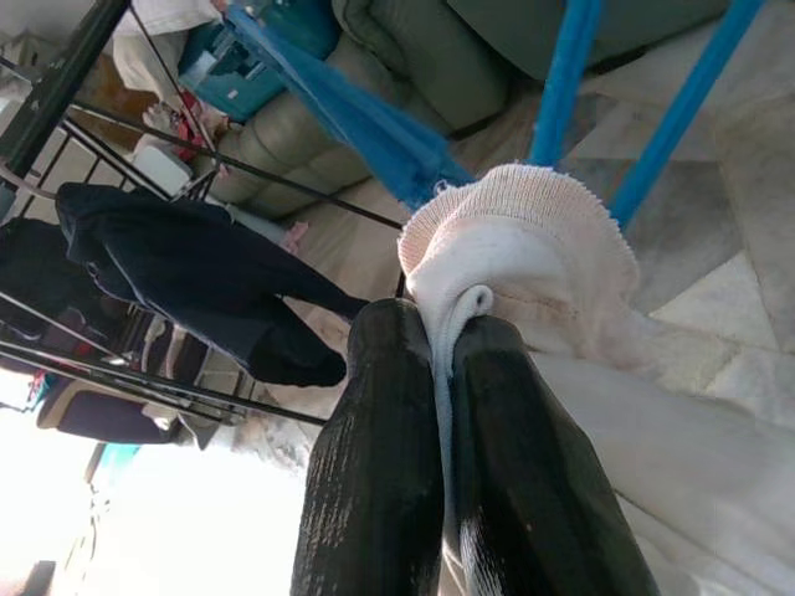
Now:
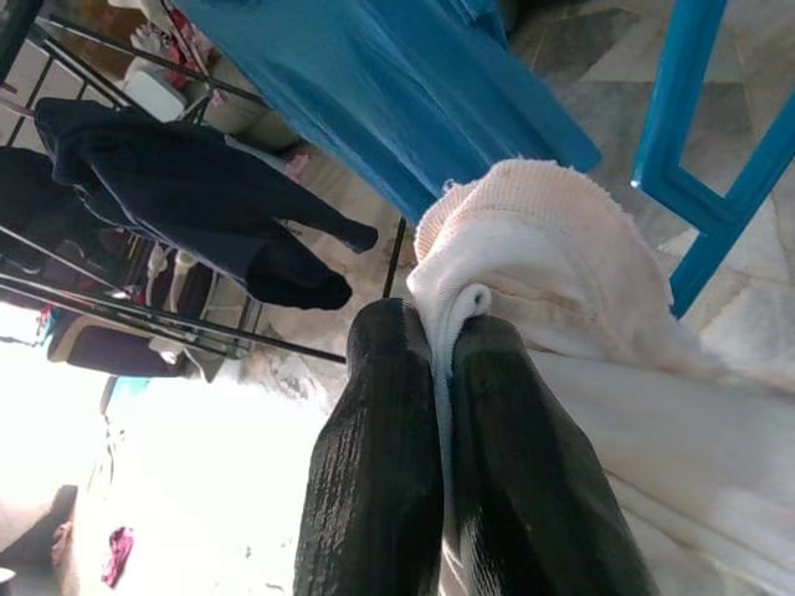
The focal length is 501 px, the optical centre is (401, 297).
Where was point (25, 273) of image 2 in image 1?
[25, 340]
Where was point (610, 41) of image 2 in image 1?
[593, 122]
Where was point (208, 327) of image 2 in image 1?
[203, 393]
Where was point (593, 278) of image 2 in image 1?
moved
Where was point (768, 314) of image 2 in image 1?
[759, 382]
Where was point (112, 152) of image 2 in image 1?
[126, 232]
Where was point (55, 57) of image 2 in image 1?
[71, 135]
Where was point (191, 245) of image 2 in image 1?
[199, 321]
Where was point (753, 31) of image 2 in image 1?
[722, 116]
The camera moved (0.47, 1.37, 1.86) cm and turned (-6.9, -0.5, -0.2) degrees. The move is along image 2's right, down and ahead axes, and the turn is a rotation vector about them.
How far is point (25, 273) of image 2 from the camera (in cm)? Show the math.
Match in image 1: (25, 340)
Lens distortion: small
Without the rotation = (25, 340) rotated by (6.9, 0.5, 0.2) degrees = (33, 278)
Disparity in x = 33 − 25 = 8 px, too small to triangulate
Estimated depth ≈ 108.6 cm
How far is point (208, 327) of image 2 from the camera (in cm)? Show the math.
Match in image 1: (203, 393)
Lens distortion: small
Without the rotation = (203, 393) rotated by (6.9, 0.5, 0.2) degrees = (211, 331)
Disparity in y = 331 − 327 = 4 px, too small to triangulate
Estimated depth ≈ 108.5 cm
